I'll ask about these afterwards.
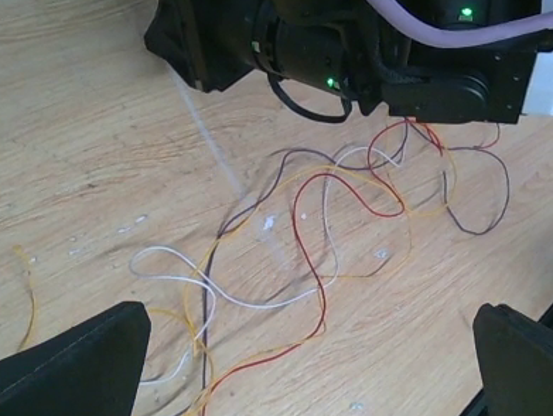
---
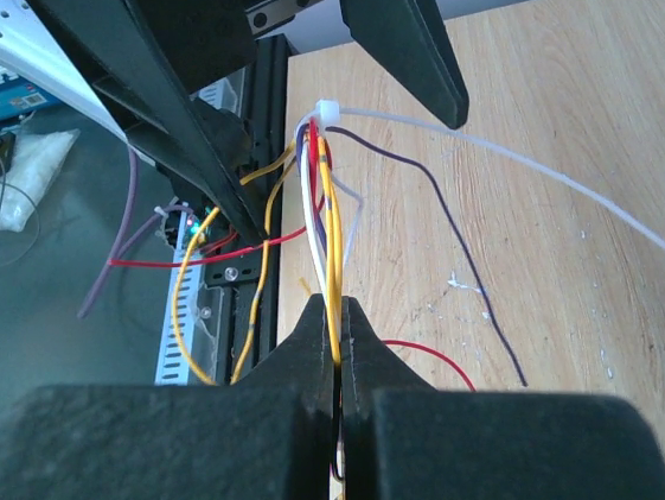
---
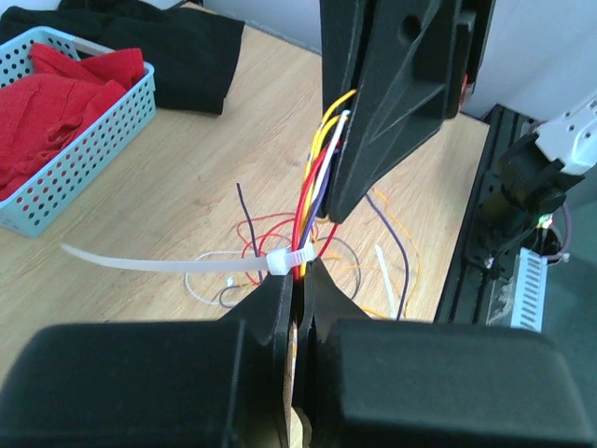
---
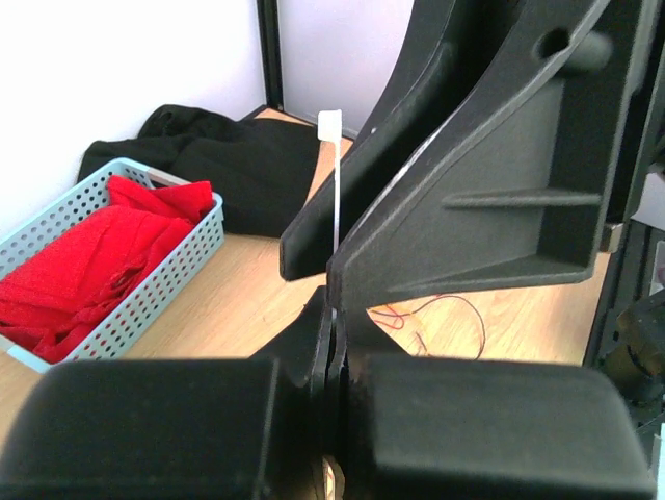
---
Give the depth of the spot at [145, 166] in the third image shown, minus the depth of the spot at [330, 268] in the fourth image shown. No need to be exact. 438 mm
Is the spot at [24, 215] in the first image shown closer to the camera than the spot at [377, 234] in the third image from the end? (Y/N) Y
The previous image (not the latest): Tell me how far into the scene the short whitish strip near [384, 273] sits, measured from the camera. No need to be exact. 488 mm
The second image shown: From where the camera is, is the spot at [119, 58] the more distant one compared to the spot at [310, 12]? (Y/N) N
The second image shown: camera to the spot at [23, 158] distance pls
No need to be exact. 704 mm
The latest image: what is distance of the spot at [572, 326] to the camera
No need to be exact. 547 mm
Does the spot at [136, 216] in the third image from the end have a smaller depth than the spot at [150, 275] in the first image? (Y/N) N
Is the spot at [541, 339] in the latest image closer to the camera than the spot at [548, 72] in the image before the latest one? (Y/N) Y
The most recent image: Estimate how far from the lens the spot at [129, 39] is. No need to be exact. 602 mm
